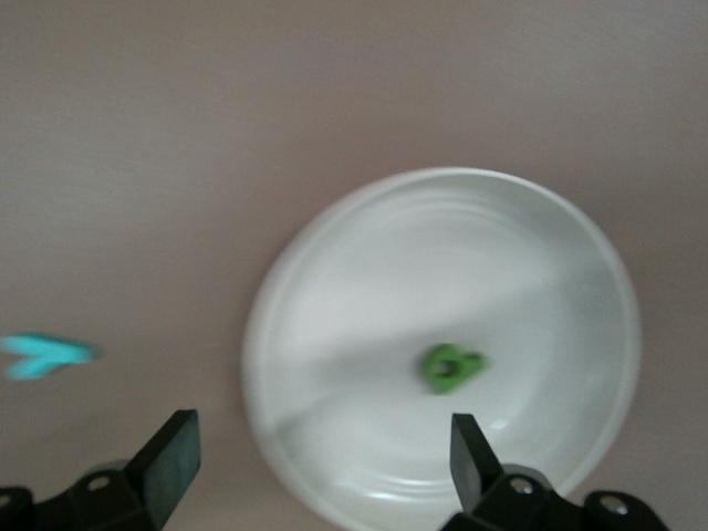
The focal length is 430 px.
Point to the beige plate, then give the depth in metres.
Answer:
[354, 333], 0.227 metres

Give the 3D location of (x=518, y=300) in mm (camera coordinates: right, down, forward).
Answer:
(88, 18, 233)

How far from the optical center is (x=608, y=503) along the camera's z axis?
0.313 feet

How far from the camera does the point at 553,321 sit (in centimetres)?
23.5

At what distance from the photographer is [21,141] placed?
0.204 meters

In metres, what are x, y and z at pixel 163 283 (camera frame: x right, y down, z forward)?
(-0.100, 0.008, 0.220)

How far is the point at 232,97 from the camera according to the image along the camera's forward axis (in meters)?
0.209

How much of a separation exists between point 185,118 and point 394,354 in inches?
6.32

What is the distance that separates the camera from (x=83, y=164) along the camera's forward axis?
20.8 centimetres

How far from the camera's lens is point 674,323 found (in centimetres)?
24.8

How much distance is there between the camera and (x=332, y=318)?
22.3 centimetres

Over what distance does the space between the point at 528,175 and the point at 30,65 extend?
0.822 feet

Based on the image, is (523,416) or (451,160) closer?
(451,160)

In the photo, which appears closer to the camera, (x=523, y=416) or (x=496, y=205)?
(x=496, y=205)

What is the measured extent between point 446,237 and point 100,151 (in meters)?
0.177

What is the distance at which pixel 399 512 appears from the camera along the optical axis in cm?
23.7

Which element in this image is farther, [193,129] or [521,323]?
[521,323]

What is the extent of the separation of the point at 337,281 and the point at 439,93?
0.109 metres
